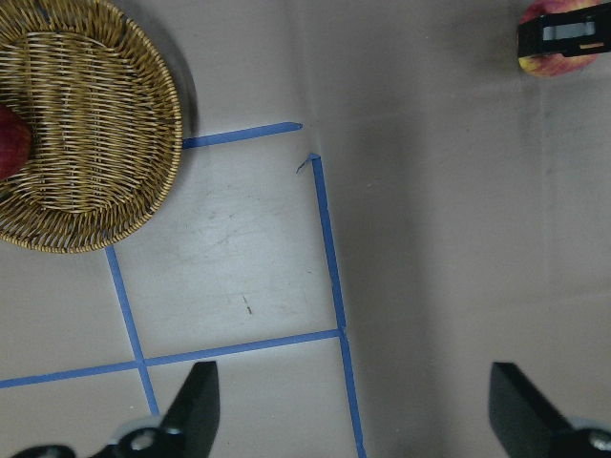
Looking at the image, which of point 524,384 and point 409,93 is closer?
point 524,384

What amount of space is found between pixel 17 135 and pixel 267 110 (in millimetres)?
232

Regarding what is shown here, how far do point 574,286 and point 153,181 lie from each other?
46.9 centimetres

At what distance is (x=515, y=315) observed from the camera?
0.500m

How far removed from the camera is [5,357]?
0.498 m

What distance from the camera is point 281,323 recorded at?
49.6 centimetres

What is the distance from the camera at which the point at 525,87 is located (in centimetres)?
44.7

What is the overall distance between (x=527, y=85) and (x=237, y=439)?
0.507 meters

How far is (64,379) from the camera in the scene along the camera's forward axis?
50.5cm

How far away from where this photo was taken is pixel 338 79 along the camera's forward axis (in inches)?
17.34

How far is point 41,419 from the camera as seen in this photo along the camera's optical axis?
0.517 metres

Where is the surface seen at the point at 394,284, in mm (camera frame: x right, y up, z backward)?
(96, -60, -489)

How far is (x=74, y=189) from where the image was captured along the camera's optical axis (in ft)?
1.489

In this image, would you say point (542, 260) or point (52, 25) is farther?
point (542, 260)

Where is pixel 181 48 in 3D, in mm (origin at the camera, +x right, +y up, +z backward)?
(-123, 178, -431)

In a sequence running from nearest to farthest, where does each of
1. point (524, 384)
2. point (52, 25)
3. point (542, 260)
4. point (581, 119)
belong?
1. point (524, 384)
2. point (52, 25)
3. point (581, 119)
4. point (542, 260)

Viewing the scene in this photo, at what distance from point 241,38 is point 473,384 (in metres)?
0.457

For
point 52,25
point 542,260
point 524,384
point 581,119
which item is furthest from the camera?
point 542,260

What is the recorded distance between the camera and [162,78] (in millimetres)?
401

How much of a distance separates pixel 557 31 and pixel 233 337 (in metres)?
0.415

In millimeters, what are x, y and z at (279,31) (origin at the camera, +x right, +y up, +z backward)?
(-28, 193, -430)

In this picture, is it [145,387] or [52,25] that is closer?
[52,25]

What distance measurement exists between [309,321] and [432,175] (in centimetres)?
20.8
